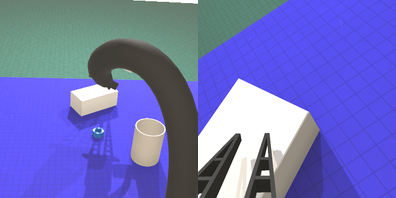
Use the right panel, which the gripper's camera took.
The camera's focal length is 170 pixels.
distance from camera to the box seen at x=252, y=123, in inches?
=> 5.3
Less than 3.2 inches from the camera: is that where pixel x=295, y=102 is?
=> No
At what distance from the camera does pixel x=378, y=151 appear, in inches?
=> 6.3
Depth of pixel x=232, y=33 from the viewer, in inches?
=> 53.5
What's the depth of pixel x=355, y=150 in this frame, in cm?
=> 16.5
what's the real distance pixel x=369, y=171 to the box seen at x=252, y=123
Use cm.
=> 11.2
